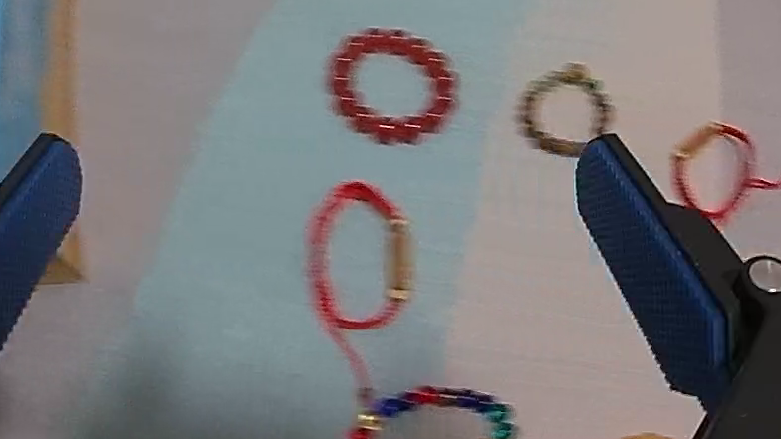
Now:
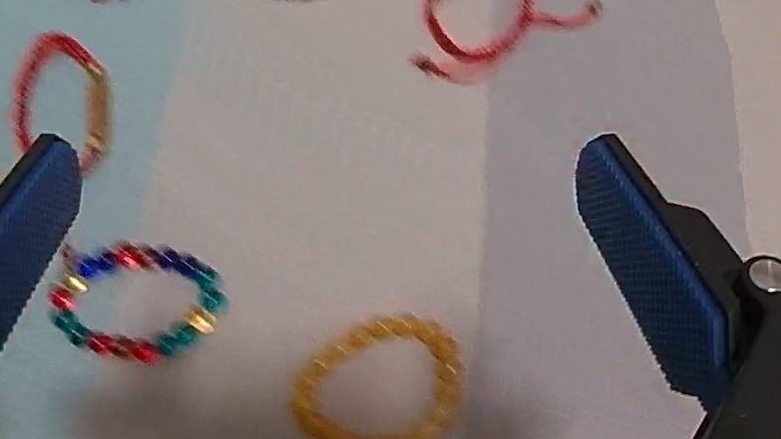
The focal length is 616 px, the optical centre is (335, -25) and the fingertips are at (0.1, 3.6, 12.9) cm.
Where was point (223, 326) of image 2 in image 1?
out of view
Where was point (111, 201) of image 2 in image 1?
[412, 347]
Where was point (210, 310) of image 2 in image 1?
out of view
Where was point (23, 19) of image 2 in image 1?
[308, 158]
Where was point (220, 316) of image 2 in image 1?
out of view
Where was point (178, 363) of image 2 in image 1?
out of view
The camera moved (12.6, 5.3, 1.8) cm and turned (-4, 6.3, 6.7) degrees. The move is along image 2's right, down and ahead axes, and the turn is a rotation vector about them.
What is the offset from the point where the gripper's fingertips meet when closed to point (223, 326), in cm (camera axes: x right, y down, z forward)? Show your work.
Same point in image 1: out of view, so can't triangulate
Estimated depth ≈ 21.7 cm
Right of the camera ≈ -4.5 cm
Down from the camera ≈ 14.2 cm
Offset = (right, down, depth) − fingertips = (-4.5, 14.2, 21.7) − (0.1, 3.6, 12.9) = (-4.6, 10.6, 8.8) cm
Would the fingertips close on that exact spot? no
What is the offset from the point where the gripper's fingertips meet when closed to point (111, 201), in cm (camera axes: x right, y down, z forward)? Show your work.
Same point in image 1: (412, 347)
Lens distortion: too large to triangulate
Estimated depth ≈ 24.5 cm
Right of the camera ≈ -9.9 cm
Down from the camera ≈ 10.0 cm
Offset = (right, down, depth) − fingertips = (-9.9, 10.0, 24.5) − (0.1, 3.6, 12.9) = (-10.0, 6.4, 11.6) cm
Would the fingertips close on that exact spot? no
